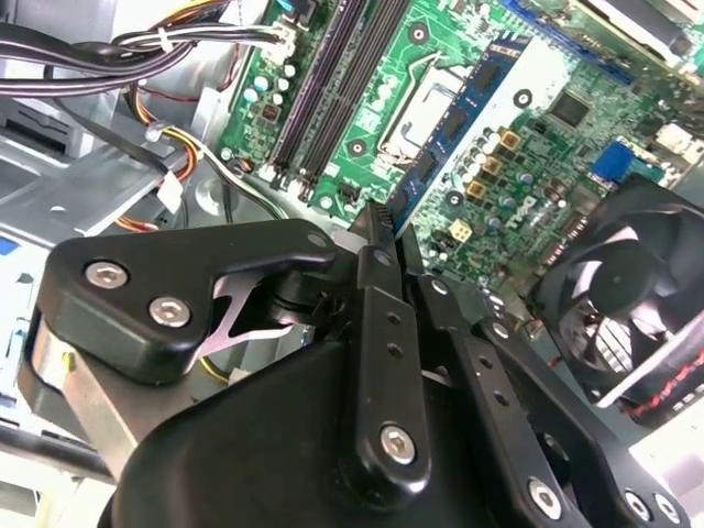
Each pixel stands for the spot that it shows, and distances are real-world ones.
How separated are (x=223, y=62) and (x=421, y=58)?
122 mm

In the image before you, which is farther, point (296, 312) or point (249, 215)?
point (249, 215)

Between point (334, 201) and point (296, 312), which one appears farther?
point (334, 201)

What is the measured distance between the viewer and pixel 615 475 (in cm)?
8.5

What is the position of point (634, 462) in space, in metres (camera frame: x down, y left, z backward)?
(0.042, -0.060, -0.091)

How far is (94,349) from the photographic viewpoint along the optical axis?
7.1cm

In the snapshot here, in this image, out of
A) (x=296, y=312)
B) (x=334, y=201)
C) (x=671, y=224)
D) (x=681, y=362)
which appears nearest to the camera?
(x=296, y=312)

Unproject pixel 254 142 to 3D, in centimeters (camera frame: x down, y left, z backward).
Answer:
(-7.6, 6.2, -28.1)

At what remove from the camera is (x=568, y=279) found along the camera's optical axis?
25.4 cm

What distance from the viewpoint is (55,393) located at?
3.16 inches

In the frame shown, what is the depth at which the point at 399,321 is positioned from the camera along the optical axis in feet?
0.315

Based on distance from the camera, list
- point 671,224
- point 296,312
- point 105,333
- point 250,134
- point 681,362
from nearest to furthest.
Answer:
point 105,333
point 296,312
point 681,362
point 671,224
point 250,134

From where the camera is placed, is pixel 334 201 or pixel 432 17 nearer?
pixel 432 17

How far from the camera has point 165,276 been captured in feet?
0.265

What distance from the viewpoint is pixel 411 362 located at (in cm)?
8.5

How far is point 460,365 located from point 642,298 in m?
0.154

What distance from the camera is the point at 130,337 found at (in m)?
0.068

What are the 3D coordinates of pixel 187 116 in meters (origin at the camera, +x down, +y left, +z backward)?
(-0.096, 0.108, -0.287)

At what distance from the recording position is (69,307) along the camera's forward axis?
0.228 ft

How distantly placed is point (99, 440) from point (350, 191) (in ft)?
0.791

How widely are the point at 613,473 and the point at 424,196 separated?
9.5 cm

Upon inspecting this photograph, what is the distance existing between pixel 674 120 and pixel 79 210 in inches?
12.61

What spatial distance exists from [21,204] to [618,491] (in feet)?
0.684
